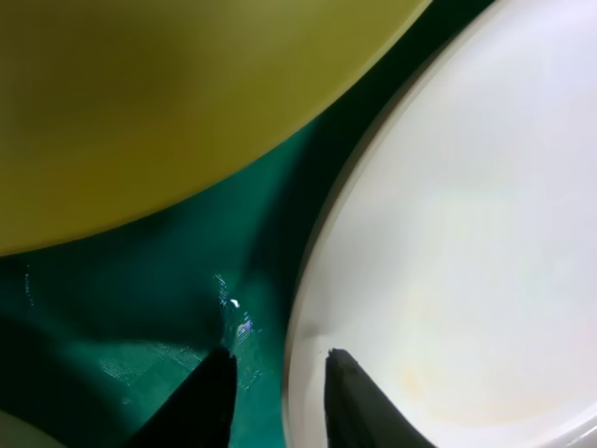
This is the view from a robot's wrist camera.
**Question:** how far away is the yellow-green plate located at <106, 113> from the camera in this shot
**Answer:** Around 7 centimetres.

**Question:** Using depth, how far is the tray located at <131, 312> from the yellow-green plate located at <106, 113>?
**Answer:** 5 centimetres

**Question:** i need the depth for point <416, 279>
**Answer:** The depth is 11 centimetres.

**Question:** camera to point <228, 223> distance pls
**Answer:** The camera is 9 centimetres from point <228, 223>.

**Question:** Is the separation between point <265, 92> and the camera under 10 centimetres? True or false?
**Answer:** True

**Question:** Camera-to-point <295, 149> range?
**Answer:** Depth: 9 centimetres.

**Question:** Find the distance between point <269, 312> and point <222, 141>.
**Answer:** That's roughly 5 centimetres.

